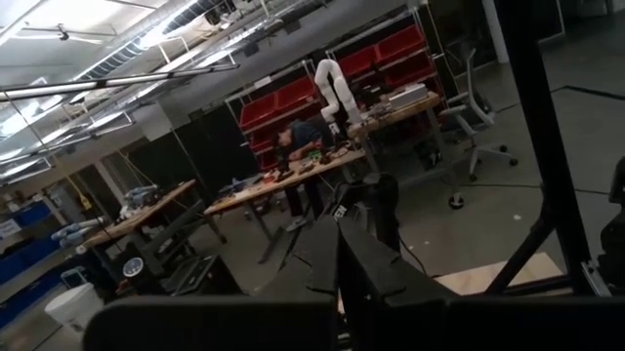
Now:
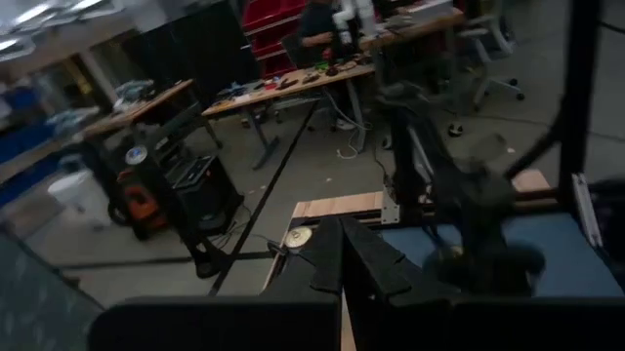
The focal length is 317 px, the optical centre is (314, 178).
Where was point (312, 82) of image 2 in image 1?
[308, 172]
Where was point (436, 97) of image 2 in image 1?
[429, 172]
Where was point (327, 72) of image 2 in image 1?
[321, 161]
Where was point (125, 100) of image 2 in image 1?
[129, 207]
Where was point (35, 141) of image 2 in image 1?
[40, 256]
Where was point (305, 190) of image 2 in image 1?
hidden
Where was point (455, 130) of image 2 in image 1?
[456, 202]
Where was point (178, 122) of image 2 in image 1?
[180, 223]
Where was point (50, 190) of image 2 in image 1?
[47, 309]
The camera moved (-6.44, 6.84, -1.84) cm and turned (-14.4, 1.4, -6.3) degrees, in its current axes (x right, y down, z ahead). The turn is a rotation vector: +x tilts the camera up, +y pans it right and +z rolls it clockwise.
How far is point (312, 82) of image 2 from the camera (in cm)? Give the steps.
Match in image 1: (308, 172)
Lens distortion: small
Without the rotation = (308, 172) rotated by (14.4, -1.4, 6.3) degrees = (305, 89)
Disparity in x = 305 - 312 = -7 px, too small to triangulate
Depth by eye: about 275.8 cm
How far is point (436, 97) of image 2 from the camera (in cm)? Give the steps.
Match in image 1: (429, 172)
Lens distortion: small
Without the rotation = (429, 172) rotated by (14.4, -1.4, 6.3) degrees = (428, 104)
Disparity in x = 428 - 436 = -8 px, too small to triangulate
Depth by eye: about 294.3 cm
